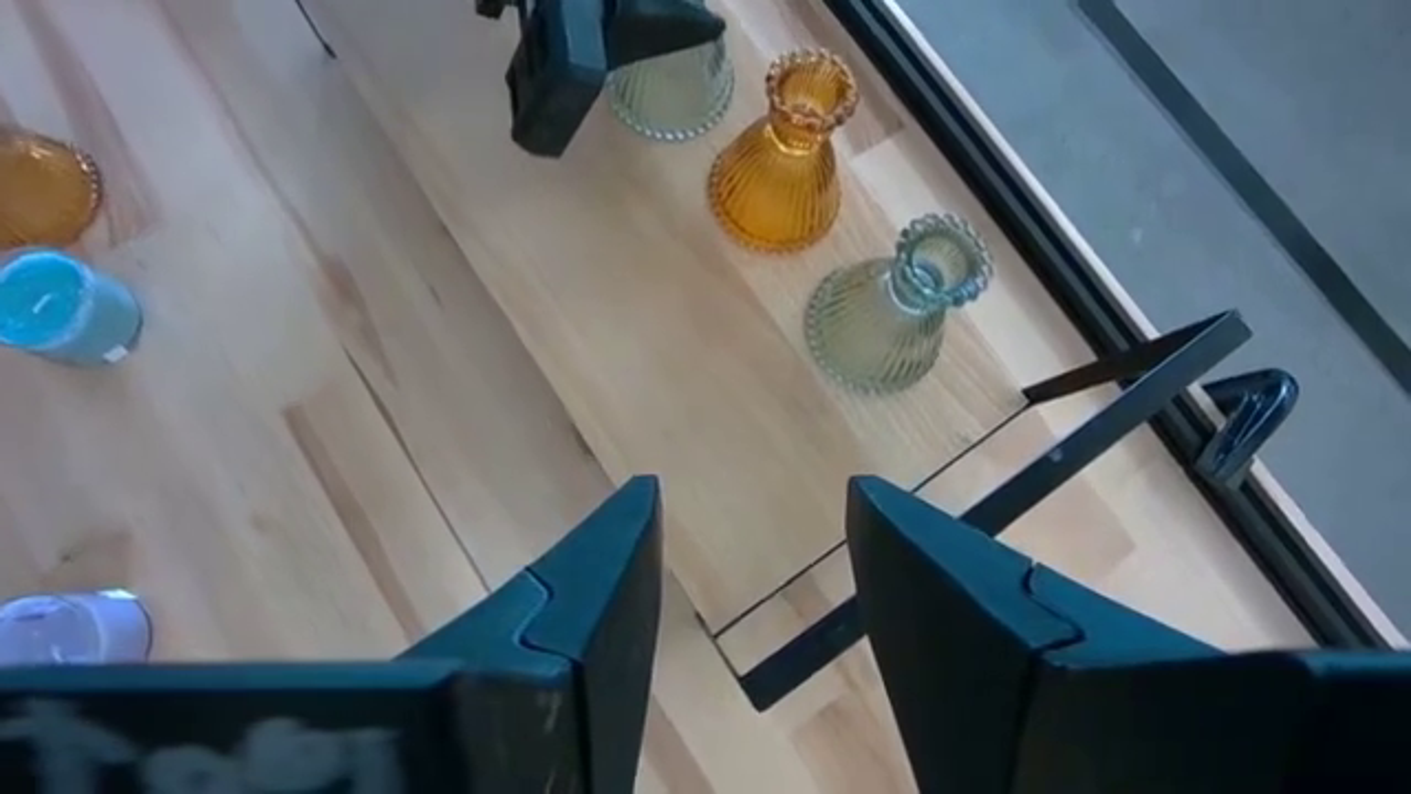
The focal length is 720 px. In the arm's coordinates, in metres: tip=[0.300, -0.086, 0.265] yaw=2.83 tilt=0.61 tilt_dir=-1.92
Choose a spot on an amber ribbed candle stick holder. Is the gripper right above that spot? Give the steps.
Amber ribbed candle stick holder: pixel (777, 195)
Where the gripper would land: (707, 561)
Offset right in the image ≈ 0.031 m
Offset up in the image ≈ 0.173 m
Image right, in the arm's axes = (cos(yaw), sin(yaw)) = (cos(2.83), sin(2.83)) = (-0.952, 0.307)
Image up, in the arm's axes = (-sin(yaw), cos(yaw)) = (-0.307, -0.952)
Move = offset right * image right + offset up * image up = 0.031 * (-0.952, 0.307) + 0.173 * (-0.307, -0.952) = (-0.083, -0.155) m
Target = tip + move = (0.300, -0.086) + (-0.083, -0.155) = (0.217, -0.241) m
Length of the move = sqrt((-0.083)^2 + (-0.155)^2) = 0.176 m
Lined up (within 0.02 m)? 0.176 >= 0.02, so no
